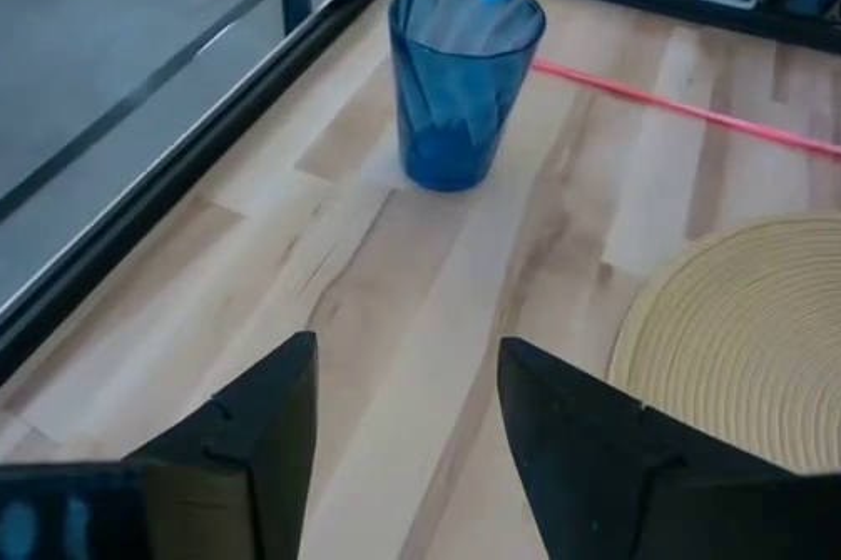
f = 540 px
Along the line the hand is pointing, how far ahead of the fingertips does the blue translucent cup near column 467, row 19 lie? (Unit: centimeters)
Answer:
about 27.9 cm
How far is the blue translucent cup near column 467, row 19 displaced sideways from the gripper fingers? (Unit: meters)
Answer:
0.053 m to the right
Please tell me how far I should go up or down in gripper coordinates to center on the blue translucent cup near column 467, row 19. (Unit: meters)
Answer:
0.085 m up
